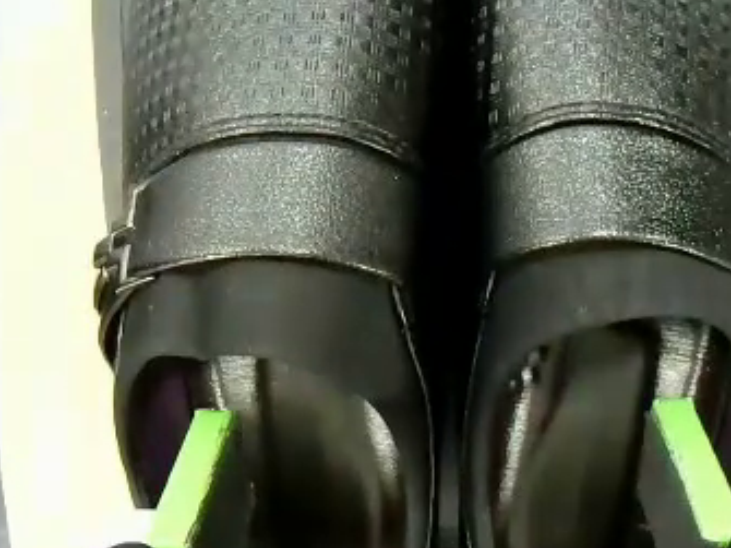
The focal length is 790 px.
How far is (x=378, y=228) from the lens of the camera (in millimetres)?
142

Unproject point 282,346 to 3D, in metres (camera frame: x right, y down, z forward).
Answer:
(-0.014, 0.012, 0.133)

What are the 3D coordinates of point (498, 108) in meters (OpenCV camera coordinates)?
(0.026, -0.032, 0.149)

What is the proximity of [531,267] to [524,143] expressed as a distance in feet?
0.080

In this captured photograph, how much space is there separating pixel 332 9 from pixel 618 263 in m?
0.072

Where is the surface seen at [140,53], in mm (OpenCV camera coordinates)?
(-49, -46, 162)

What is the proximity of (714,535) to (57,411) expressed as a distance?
11.79 inches

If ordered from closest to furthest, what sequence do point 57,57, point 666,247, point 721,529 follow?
point 721,529
point 666,247
point 57,57

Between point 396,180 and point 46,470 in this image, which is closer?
point 396,180

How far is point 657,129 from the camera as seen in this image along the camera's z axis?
0.441 feet

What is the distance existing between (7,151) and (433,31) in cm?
25.2

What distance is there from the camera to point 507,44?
150mm

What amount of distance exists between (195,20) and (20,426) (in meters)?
0.253

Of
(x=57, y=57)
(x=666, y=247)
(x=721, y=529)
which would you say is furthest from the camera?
(x=57, y=57)

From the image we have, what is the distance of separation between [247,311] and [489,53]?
2.78 inches

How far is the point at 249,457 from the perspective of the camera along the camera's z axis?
14.3 centimetres

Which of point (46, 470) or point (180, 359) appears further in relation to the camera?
point (46, 470)

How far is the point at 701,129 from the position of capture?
13.5 centimetres

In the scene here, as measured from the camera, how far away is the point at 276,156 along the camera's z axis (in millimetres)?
143

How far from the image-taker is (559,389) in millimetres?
136

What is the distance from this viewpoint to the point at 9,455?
337 mm

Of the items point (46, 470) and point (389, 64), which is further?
point (46, 470)

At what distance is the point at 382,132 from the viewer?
14.6 centimetres
